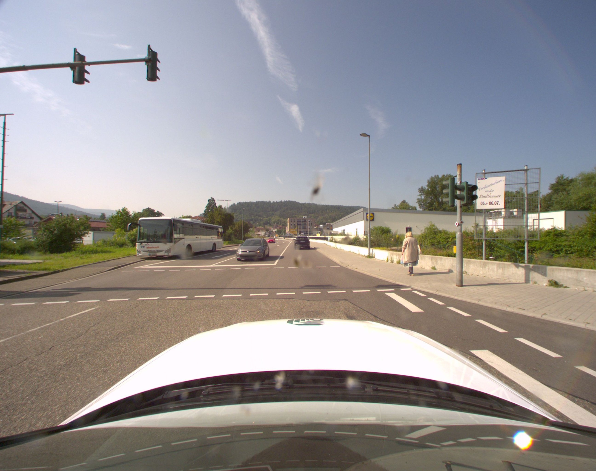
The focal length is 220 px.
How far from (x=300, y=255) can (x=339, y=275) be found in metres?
9.92

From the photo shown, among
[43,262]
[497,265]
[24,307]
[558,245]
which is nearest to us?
[24,307]

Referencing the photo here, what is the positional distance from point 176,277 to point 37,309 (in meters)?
3.89

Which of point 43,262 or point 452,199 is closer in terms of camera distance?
point 452,199

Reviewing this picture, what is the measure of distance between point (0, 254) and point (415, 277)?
1630cm

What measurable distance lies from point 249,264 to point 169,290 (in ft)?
19.2

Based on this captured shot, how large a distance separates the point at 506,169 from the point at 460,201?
409 centimetres

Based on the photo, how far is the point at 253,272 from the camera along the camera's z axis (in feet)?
30.8

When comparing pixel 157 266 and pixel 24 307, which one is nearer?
pixel 24 307

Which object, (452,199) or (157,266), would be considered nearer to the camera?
(452,199)

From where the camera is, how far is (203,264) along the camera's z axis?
1303 cm

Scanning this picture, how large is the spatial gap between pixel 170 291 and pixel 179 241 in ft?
37.9

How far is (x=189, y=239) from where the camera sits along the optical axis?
59.8 feet

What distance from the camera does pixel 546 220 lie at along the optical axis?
124 ft

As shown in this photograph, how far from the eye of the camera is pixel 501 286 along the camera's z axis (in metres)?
6.08

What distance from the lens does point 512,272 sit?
22.4ft

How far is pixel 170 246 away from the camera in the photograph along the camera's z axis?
15.6 metres

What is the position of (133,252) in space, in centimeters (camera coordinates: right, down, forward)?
(-1423, 156, 1881)

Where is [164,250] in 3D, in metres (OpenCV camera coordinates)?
(-9.55, 1.11, 15.52)

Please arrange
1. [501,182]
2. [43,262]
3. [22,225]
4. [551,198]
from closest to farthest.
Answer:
1. [501,182]
2. [43,262]
3. [22,225]
4. [551,198]

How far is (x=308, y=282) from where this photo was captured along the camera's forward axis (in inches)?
287

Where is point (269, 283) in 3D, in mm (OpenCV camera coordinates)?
(-1055, 1573, 7154)

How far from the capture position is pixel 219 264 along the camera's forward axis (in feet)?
42.1
